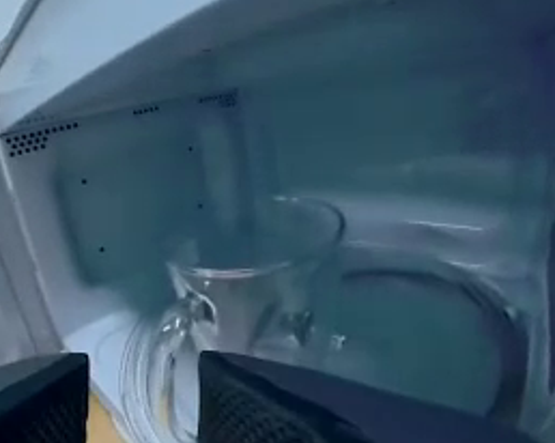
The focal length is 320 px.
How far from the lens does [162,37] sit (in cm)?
5.6

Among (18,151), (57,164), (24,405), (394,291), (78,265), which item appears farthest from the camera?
(394,291)

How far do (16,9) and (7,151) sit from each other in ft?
6.16

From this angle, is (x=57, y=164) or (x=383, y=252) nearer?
(x=57, y=164)

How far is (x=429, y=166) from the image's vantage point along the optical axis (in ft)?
0.96

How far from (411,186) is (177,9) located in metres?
0.28

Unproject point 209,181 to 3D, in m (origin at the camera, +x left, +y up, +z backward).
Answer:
(0.073, 0.044, -0.356)

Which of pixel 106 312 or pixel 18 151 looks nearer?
pixel 18 151

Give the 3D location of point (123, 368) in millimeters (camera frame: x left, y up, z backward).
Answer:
(96, -103, -196)

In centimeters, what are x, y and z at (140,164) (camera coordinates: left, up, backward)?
(12.3, 5.3, -27.9)

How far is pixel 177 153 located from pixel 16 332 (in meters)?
0.22

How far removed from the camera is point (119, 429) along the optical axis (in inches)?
7.42

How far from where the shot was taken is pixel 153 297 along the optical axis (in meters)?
0.28

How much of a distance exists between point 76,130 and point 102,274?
130 mm

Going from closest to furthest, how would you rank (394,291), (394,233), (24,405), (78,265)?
(24,405) < (78,265) < (394,291) < (394,233)

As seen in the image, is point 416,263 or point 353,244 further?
point 353,244

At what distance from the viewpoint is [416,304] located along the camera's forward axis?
247mm

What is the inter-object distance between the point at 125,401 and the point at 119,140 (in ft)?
0.67

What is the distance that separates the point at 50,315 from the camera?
21.2 centimetres

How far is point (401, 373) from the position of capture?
197 millimetres

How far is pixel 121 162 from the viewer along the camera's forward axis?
0.851 feet

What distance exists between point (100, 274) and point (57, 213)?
0.07m

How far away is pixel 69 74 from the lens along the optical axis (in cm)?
7.4
